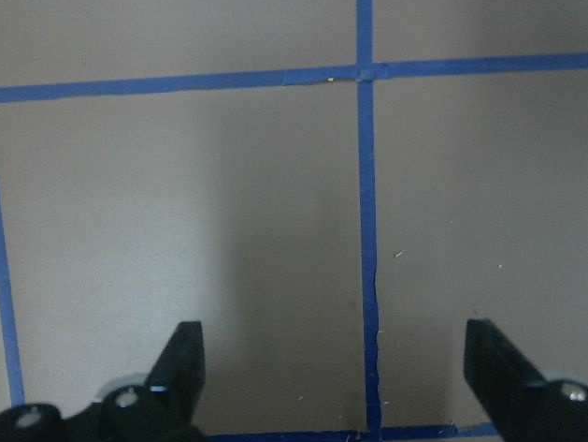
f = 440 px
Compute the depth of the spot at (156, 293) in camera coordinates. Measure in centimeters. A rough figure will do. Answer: ~29 centimeters
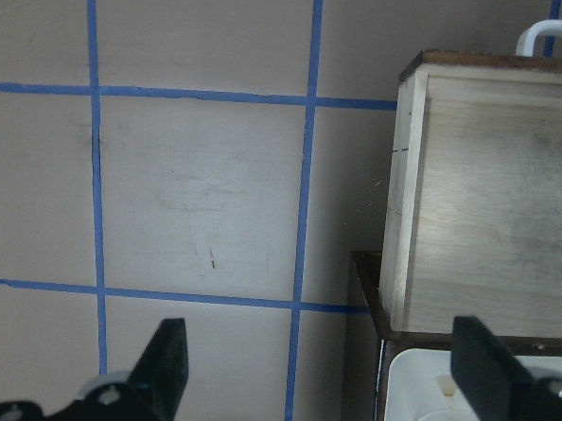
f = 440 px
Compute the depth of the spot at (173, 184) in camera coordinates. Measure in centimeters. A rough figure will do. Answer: ~51 centimeters
